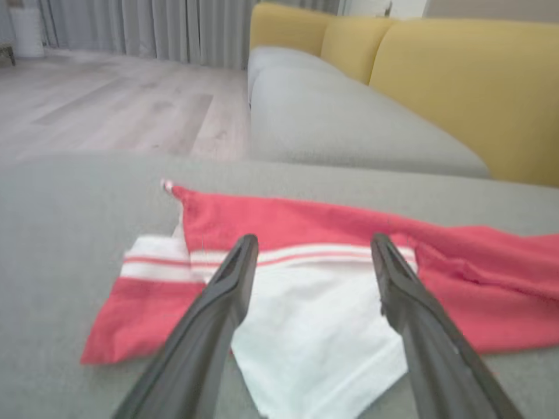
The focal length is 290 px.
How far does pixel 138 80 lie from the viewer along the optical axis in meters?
2.31

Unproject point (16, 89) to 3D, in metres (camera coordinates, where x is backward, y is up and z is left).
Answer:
(-1.782, 0.702, 1.530)

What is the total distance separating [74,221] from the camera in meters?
0.26

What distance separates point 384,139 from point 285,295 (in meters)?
0.55

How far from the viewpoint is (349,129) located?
643 millimetres

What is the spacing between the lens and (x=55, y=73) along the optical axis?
222.2cm

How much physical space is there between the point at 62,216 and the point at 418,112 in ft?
3.70

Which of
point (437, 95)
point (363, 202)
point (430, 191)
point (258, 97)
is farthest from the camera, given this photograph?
point (258, 97)

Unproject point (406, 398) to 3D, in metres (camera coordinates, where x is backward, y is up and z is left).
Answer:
(-0.145, -0.106, -0.070)

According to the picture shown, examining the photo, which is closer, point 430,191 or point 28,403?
point 28,403

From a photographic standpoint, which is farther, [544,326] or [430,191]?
[430,191]

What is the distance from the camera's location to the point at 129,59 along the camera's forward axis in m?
3.05

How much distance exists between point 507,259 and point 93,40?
4021 mm

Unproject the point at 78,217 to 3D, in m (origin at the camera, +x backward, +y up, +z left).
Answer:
(-0.260, -0.008, 0.172)

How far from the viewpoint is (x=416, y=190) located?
0.36 metres

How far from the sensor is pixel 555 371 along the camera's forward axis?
15.8 cm

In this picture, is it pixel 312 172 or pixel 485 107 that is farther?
pixel 485 107

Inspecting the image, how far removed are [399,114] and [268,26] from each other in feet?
6.97

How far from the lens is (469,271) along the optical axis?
0.20 m

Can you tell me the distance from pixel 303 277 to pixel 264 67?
1.52m

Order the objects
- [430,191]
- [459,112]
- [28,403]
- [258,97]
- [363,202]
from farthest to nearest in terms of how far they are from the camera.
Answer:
[258,97] > [459,112] > [430,191] > [363,202] > [28,403]

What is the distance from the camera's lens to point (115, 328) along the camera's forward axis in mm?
158

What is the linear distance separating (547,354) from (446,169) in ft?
1.71
